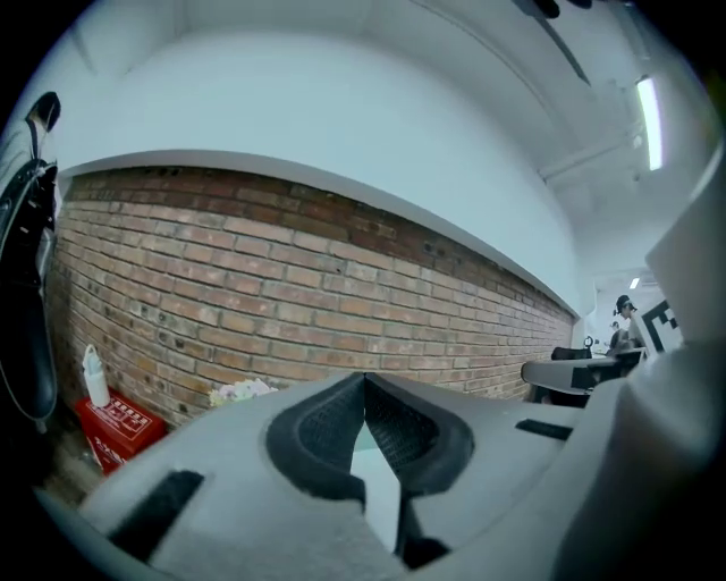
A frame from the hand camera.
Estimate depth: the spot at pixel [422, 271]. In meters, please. 0.659
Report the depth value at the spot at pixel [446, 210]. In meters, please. 0.542
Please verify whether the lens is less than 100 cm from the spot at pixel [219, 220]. Yes
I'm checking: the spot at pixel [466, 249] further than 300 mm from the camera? Yes
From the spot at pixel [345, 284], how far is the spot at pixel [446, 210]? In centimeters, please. 44.2
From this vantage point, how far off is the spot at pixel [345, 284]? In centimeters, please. 55.8
